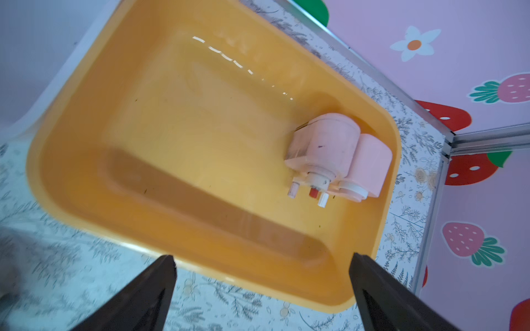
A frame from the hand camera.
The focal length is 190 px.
For the fingertips to be even with the yellow storage box at pixel (72, 160), the arm must advance 9.1 cm.
The lateral shift required before the jaws line up with the yellow storage box at pixel (72, 160) is 17.8 cm left.
The TCP, moving up or down in the tool frame to center on the yellow storage box at pixel (72, 160), needs to go 1.2 cm up.
